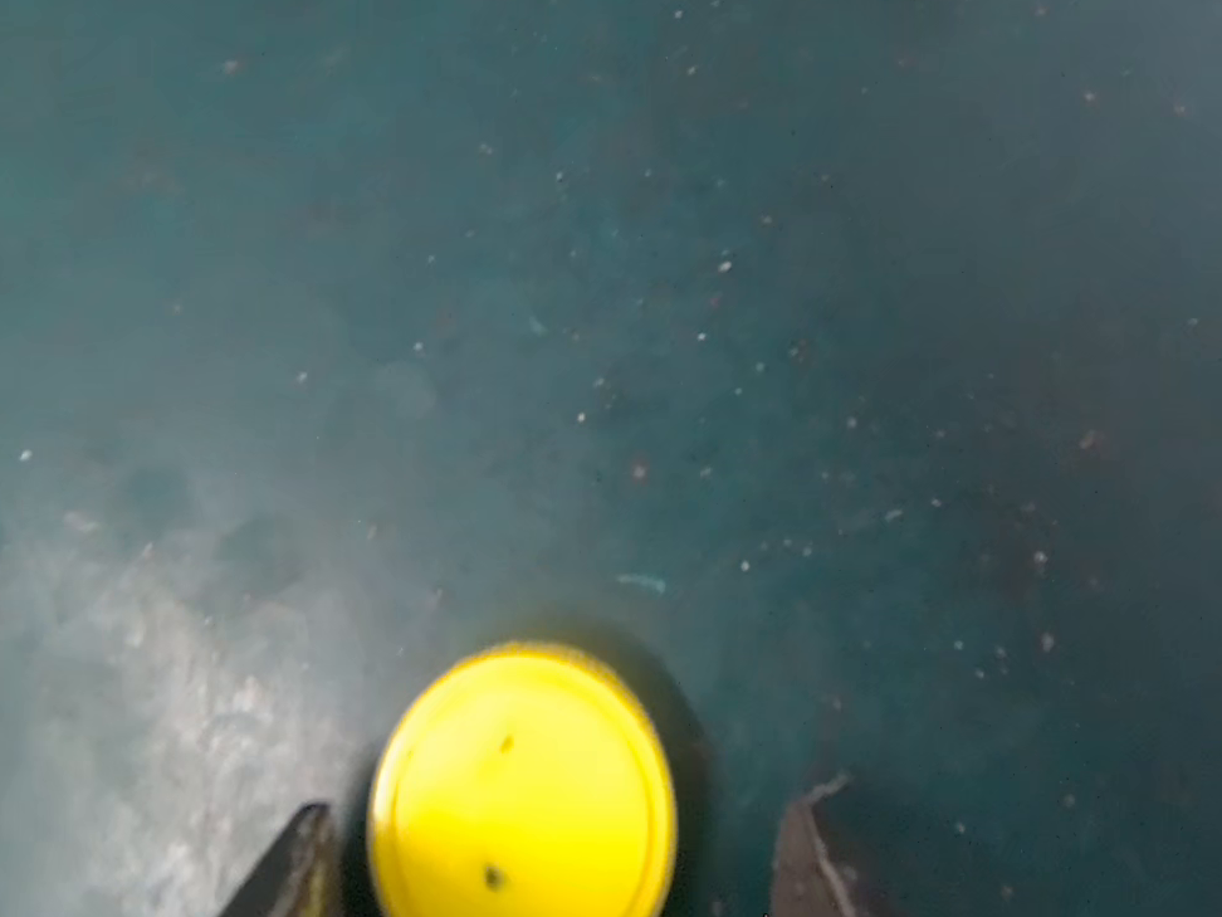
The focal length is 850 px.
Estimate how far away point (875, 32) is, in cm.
12.5
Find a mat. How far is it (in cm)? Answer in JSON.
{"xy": [94, 157], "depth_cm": 12.3}
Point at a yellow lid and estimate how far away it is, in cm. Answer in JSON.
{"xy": [523, 829], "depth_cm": 9.1}
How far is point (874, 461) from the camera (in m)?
0.111
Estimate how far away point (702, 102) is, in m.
0.123
